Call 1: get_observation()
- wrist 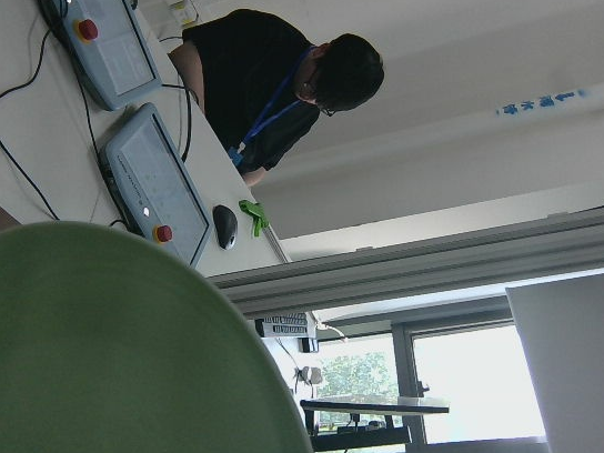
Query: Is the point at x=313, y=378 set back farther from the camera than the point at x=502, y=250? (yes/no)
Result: Yes
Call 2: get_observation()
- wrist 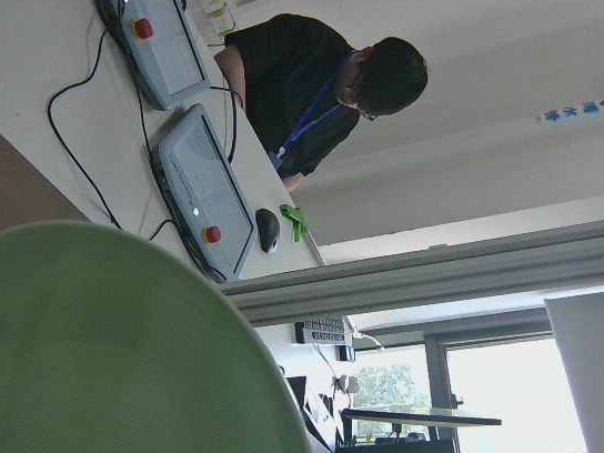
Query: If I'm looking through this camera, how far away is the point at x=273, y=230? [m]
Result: It's about 1.21 m away.
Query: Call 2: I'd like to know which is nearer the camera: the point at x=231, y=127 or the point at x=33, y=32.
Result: The point at x=33, y=32 is nearer.
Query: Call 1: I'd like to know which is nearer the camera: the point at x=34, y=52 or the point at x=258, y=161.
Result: The point at x=34, y=52 is the nearer one.
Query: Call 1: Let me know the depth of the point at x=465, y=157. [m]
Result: That's 2.52 m.
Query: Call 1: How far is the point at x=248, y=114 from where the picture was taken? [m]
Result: Estimated at 1.54 m.
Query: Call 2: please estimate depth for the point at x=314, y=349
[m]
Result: It's about 1.45 m away.
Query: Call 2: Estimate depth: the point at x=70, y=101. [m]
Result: About 0.67 m.
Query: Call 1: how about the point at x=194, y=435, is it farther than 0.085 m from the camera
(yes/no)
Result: Yes
